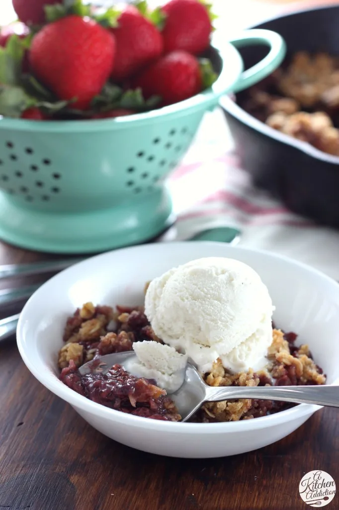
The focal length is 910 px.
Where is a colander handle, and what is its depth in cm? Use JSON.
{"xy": [266, 62], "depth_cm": 54.1}
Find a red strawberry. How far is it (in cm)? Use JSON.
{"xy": [73, 59], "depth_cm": 49.2}
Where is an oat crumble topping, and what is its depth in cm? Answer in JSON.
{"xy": [156, 402], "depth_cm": 39.3}
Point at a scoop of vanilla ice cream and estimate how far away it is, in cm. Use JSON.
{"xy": [212, 312], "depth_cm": 41.4}
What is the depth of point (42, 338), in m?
0.428
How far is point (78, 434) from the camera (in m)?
0.416
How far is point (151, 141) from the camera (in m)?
0.511
